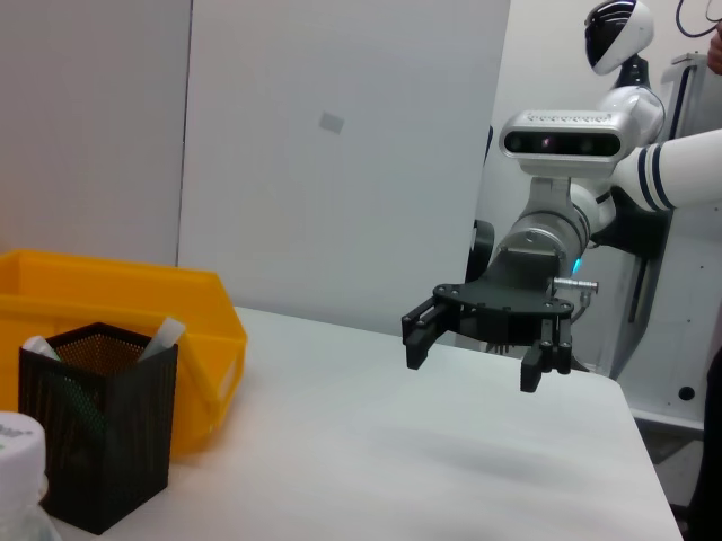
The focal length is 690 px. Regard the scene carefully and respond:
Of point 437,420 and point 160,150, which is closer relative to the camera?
point 437,420

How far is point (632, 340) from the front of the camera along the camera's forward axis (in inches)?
80.56

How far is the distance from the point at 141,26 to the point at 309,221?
311 millimetres

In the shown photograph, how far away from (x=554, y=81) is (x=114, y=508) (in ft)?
7.631

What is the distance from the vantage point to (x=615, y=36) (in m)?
1.950

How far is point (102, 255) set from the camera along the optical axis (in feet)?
2.562

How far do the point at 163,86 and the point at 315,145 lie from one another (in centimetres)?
20.1

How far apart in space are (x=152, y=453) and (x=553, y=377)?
505 mm

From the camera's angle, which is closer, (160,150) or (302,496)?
(302,496)

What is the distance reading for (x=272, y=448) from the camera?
579 millimetres

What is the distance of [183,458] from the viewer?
546 millimetres

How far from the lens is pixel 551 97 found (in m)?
2.457

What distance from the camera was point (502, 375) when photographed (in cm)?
80.3

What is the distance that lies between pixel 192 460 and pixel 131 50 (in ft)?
1.542

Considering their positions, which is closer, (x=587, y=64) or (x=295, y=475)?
(x=295, y=475)

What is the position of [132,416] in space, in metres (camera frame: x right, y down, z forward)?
(-0.143, 0.093, 0.449)

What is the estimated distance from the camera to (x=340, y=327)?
908 millimetres

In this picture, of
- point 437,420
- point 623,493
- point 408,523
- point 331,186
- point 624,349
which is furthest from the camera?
point 624,349

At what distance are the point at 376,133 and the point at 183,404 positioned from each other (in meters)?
0.487

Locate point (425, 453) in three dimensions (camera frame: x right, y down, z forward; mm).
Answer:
(63, 156, 598)

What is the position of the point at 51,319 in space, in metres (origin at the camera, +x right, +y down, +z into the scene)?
(-0.219, 0.033, 0.504)

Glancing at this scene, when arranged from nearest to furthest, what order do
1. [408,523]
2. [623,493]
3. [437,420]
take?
1. [408,523]
2. [623,493]
3. [437,420]

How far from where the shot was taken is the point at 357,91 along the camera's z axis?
0.880 metres
